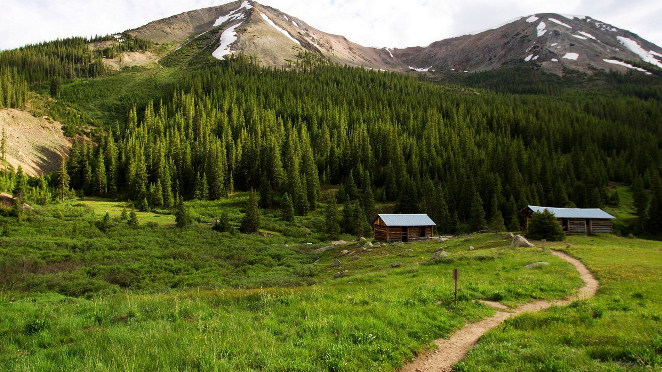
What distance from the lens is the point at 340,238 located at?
2265 inches

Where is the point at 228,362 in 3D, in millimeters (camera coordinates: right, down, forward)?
(-2129, 3627, 6815)

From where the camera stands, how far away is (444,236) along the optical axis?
56.1 meters

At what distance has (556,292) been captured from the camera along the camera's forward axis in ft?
51.5

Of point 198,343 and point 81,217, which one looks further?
point 81,217

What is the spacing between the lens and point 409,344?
337 inches

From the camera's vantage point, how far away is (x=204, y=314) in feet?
33.5

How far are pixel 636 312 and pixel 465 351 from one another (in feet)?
21.8

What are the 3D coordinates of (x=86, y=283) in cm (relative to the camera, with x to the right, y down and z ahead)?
(-1817, 724, 2384)

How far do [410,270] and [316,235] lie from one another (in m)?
39.3

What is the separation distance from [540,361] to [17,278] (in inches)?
1305

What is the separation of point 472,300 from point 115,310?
13.5m

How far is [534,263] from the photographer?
75.5 ft

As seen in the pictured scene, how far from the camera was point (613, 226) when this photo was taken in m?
65.8

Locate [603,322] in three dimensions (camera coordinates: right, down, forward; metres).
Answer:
(7.66, 3.85, 9.85)

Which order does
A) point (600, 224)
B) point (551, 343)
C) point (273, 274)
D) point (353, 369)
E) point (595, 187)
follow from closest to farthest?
point (353, 369) < point (551, 343) < point (273, 274) < point (600, 224) < point (595, 187)

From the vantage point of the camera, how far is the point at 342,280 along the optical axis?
72.3 feet

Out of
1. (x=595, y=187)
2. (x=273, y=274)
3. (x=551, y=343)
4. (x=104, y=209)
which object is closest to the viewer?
(x=551, y=343)

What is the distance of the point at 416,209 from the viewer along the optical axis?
79006 millimetres

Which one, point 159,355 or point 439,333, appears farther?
point 439,333

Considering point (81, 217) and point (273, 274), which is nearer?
point (273, 274)

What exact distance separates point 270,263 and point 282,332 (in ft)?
91.4

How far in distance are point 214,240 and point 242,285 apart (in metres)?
27.5
